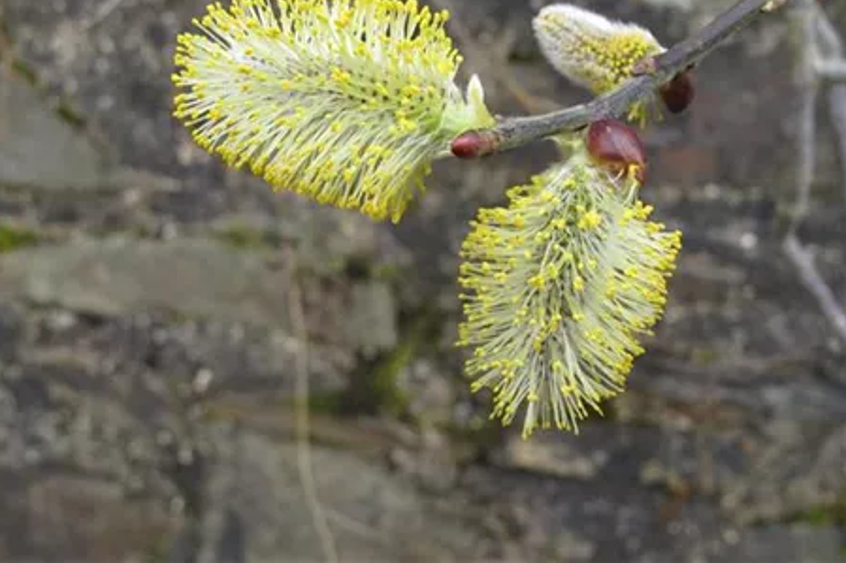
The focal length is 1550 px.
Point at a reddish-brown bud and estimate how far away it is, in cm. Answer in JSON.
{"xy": [617, 147], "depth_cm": 18.9}
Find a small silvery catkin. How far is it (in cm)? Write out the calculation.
Location: (594, 49)
Endpoints: (537, 16), (650, 102)
Apparent size = sqrt((650 - 537)^2 + (102 - 16)^2) = 142 px
Real size: about 1.9 cm
Distance from the camera = focal length * real size / apparent size = 1550 * 1.9 / 142 = 20.7 cm
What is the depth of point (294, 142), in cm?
19.9
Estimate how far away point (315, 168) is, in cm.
19.9
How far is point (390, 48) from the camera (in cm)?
19.6
